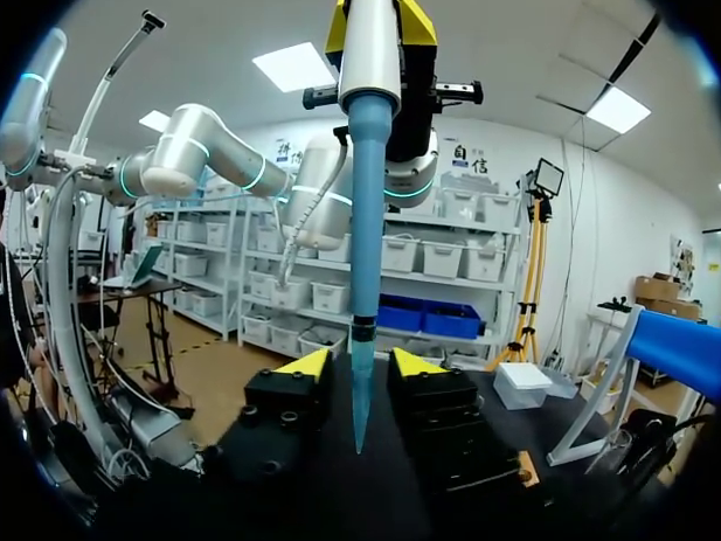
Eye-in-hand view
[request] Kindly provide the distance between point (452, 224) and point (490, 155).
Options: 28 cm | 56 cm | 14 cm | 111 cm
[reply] 111 cm
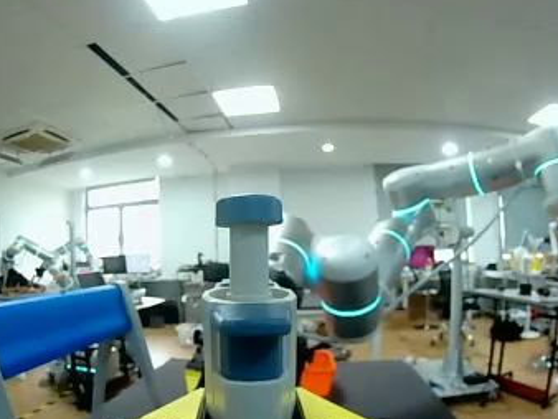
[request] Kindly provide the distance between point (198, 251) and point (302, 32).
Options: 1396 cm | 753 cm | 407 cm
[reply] 407 cm
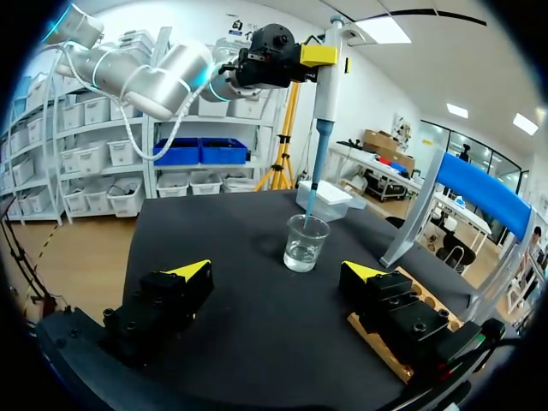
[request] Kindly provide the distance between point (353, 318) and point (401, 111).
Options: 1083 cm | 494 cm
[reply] 494 cm
